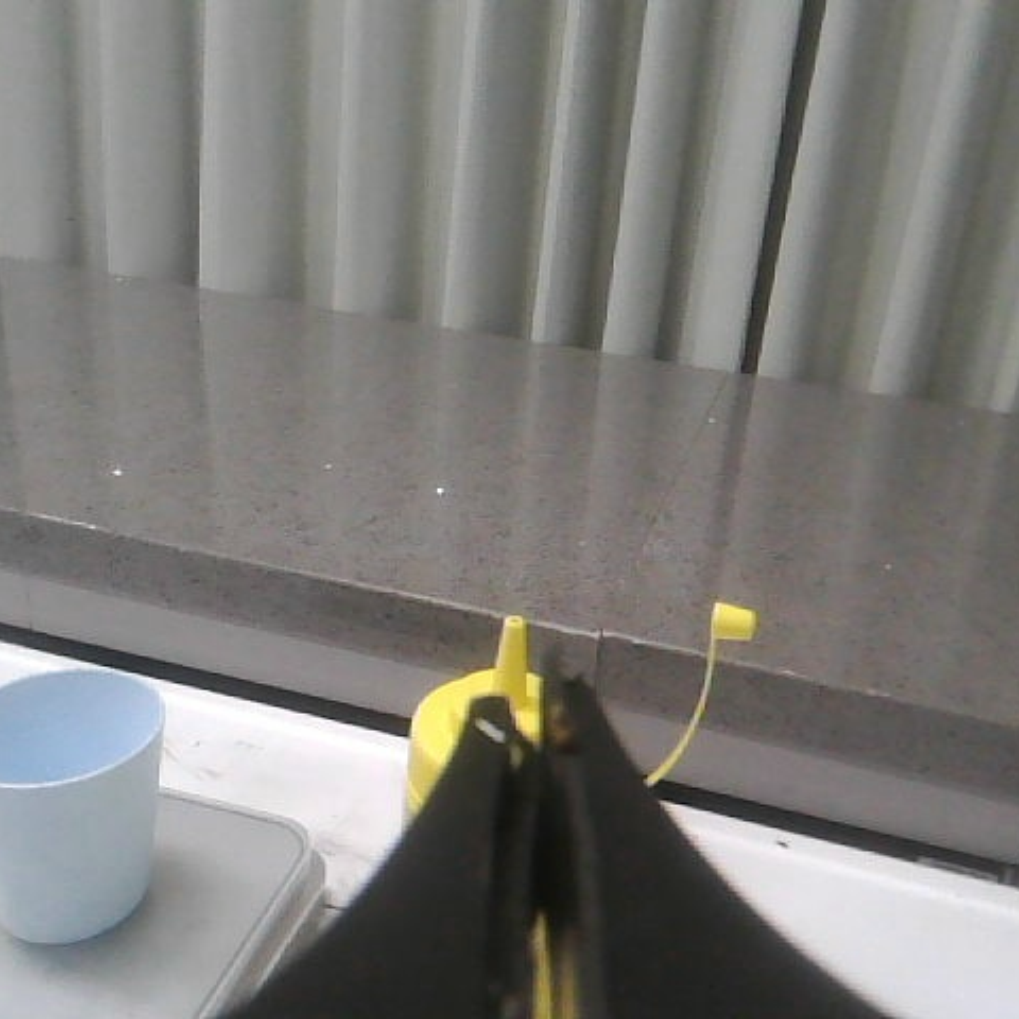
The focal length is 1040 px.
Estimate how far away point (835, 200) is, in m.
1.051
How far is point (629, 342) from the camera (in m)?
1.160
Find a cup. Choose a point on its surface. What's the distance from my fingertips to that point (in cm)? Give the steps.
Where the fingertips would meet: pixel (542, 772), depth ≈ 11.7 cm
Cup: pixel (52, 758), depth ≈ 41.2 cm
Forward = object depth - fingertip depth = 41.2 - 11.7 = 29.5 cm
Right of the fingertips ≈ -18.4 cm
Down from the fingertips ≈ 7.5 cm
Distance = sqrt(forward^2 + right^2 + down^2) = sqrt(29.5^2 + (-18.4)^2 + 7.5^2) = 35.6 cm
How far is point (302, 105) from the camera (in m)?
1.203
